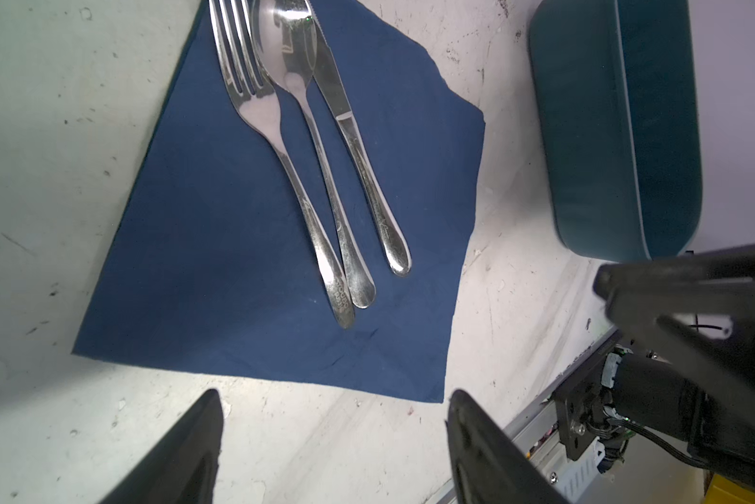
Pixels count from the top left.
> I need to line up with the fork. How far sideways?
left: 40mm
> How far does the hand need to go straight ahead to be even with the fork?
109mm
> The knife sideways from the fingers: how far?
left: 5mm
